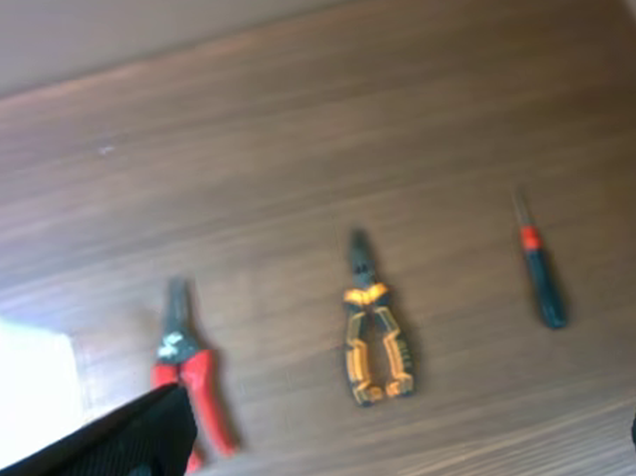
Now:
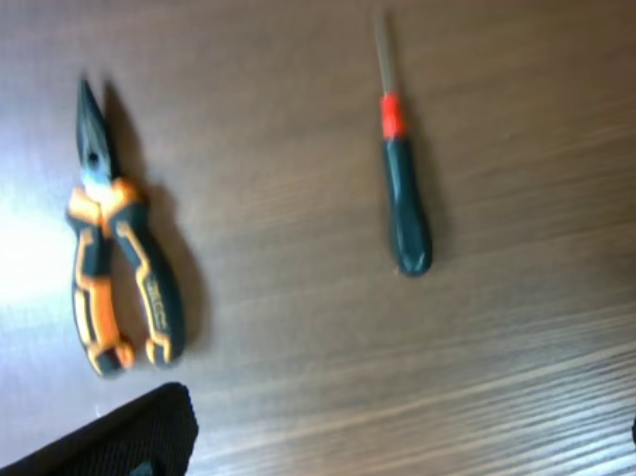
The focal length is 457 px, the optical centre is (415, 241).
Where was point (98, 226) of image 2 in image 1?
[363, 307]
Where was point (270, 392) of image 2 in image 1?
[467, 419]
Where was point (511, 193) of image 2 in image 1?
[605, 278]
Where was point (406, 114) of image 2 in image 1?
[537, 237]
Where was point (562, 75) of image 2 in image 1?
[621, 211]
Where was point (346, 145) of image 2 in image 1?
[502, 257]
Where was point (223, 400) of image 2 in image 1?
[436, 426]
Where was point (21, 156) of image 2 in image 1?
[311, 273]
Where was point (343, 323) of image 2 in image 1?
[512, 367]
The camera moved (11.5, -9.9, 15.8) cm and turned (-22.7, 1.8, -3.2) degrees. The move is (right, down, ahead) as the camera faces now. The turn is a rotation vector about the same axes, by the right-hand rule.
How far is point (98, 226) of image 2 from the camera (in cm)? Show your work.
Match in image 1: (363, 307)
Lens distortion: small
With the camera's turn undone = (363, 307) rotated by (22.7, -1.8, 3.2) degrees = (348, 119)
Disparity in x = 348 − 98 = 250 px
Pixels from centre = 348 − 415 = -67 px
Depth = (focal length × move right − pixels from centre × move ahead) / disparity = (457 × 11.5 − (-67) × 15.8) / 250 = (5255.5 − (-1058.6)) / 250 = 6314.1 / 250 = 25.3 cm
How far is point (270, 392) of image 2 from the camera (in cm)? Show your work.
Match in image 1: (467, 419)
Lens distortion: small
With the camera's turn undone = (467, 419) rotated by (22.7, -1.8, 3.2) degrees = (445, 232)
Disparity in x = 445 − 270 = 175 px
Pixels from centre = 445 − 415 = 30 px
Depth = (focal length × move right − pixels from centre × move ahead) / disparity = (457 × 11.5 − 30 × 15.8) / 175 = (5255.5 − 474) / 175 = 4781.5 / 175 = 27.3 cm
